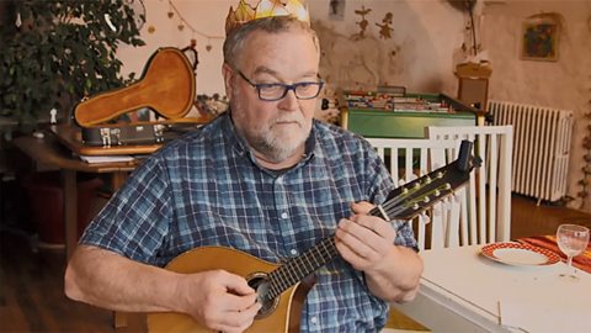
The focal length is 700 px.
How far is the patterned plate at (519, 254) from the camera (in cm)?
175.6
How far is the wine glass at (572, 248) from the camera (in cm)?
168.2
